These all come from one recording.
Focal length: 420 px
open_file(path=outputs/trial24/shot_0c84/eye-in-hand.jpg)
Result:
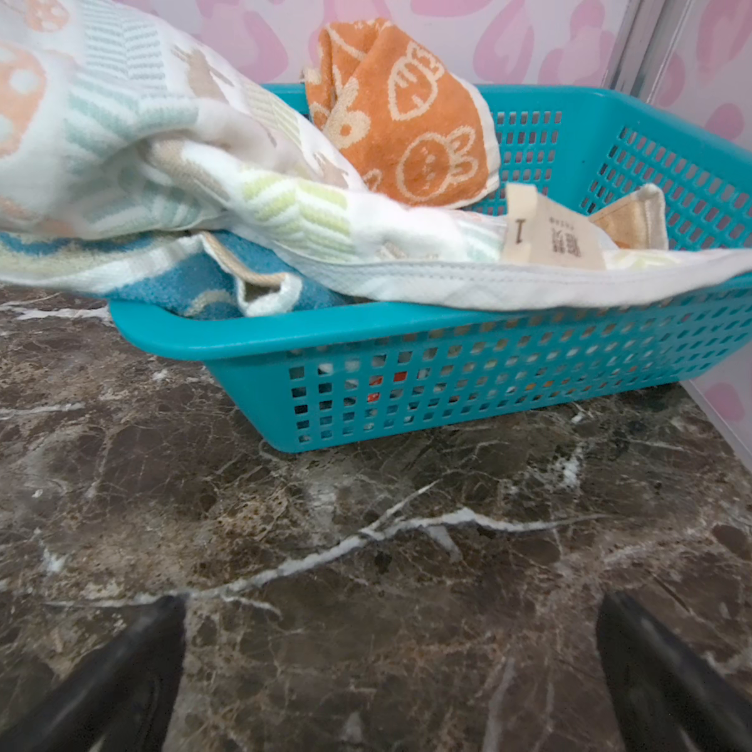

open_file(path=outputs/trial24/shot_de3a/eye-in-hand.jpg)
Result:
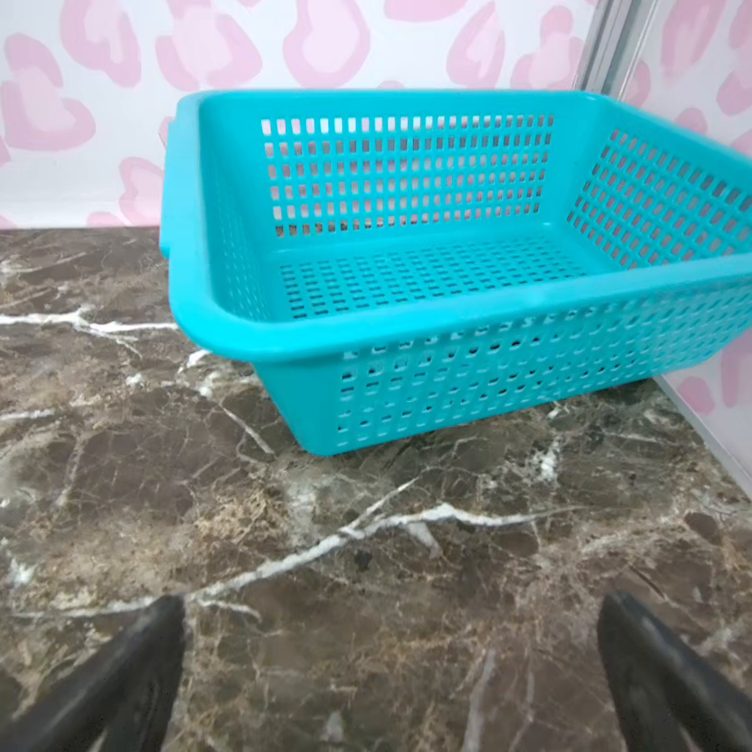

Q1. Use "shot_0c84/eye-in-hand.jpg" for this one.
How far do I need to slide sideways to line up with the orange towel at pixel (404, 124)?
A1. 1.3 cm to the right.

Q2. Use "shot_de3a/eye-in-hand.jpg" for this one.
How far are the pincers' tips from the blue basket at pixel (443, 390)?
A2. ~11.4 cm.

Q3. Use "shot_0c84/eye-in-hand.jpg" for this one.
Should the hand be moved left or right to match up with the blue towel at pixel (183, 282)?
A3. Left.

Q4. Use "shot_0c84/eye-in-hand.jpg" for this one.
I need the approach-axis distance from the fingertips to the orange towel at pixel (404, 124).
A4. ~27.7 cm.

